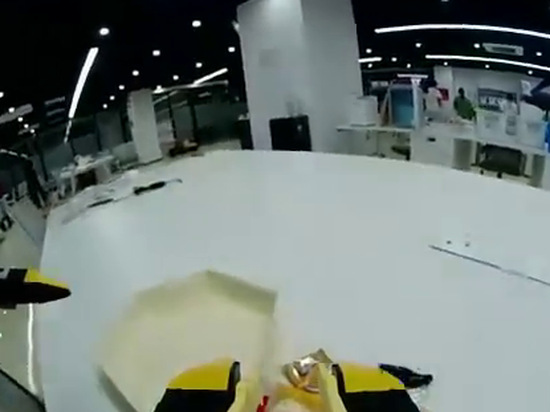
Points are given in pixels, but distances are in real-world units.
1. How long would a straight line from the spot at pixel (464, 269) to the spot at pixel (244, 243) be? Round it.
About 0.4 m.
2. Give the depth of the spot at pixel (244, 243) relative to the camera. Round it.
About 0.5 m.
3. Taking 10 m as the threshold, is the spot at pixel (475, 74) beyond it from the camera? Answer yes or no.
No.
